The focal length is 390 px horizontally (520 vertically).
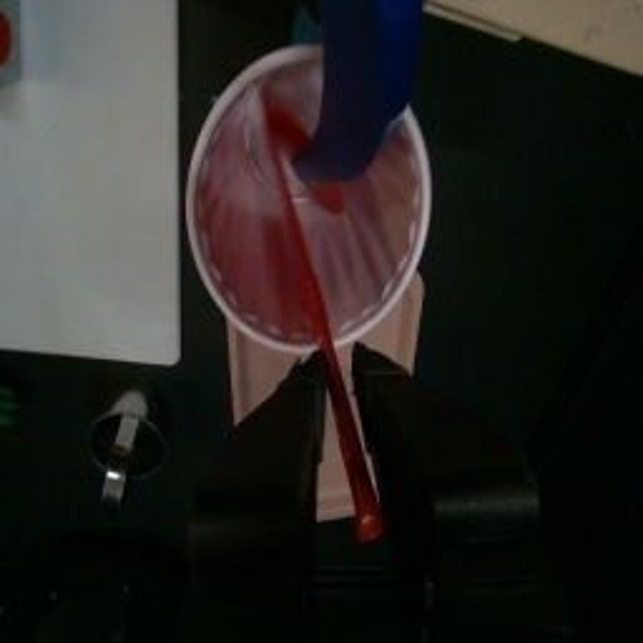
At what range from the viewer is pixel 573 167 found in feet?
0.938

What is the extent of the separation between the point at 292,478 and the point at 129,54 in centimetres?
22.4

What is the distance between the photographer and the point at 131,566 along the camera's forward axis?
392 millimetres

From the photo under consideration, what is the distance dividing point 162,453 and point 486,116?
0.310m

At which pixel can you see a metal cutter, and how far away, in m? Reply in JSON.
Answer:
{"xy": [121, 440], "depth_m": 0.298}

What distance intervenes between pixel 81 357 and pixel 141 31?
0.187 meters

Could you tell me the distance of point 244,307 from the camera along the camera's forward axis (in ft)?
0.613

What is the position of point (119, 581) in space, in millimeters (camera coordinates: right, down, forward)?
(-204, 193, 387)

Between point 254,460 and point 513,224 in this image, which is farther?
point 513,224

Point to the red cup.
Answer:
(315, 202)

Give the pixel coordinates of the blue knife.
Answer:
[372, 76]

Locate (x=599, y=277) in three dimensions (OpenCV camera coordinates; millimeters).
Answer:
(236, -29, 333)

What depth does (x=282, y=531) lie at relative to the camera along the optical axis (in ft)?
0.226

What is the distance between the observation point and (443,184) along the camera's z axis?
27.9 cm

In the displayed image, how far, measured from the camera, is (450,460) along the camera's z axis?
7.5 centimetres

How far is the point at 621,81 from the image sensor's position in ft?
0.861

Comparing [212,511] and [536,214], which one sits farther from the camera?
[536,214]

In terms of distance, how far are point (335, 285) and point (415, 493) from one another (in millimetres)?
136

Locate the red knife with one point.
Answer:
[322, 302]

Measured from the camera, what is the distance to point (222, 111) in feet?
0.452
